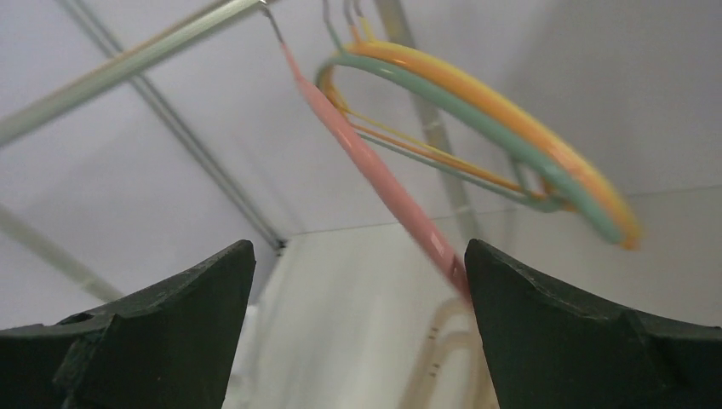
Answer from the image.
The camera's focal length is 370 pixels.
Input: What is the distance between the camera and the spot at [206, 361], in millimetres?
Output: approx. 101 millimetres
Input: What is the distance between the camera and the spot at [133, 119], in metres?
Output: approx. 0.733 metres
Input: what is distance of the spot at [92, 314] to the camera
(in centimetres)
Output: approx. 7.7 centimetres
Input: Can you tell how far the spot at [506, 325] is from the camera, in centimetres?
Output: approx. 10.7 centimetres
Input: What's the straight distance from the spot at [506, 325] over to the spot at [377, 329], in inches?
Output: approx. 23.1 inches
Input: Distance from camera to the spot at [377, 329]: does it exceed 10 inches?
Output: yes
